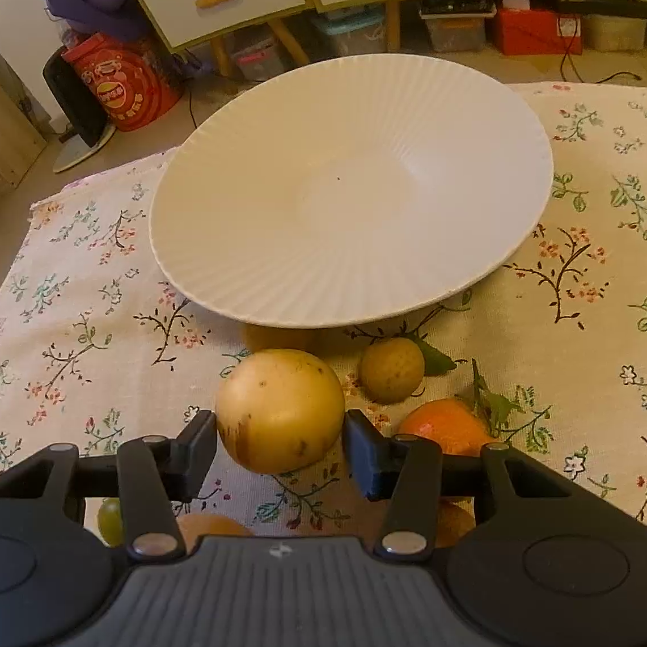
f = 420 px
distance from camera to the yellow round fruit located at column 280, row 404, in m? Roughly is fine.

Roughly 0.12 m

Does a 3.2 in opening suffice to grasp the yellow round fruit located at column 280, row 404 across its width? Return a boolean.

True

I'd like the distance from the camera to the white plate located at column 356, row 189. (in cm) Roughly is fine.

Roughly 23 cm

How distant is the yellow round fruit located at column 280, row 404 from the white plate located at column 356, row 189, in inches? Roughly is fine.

Roughly 6 in

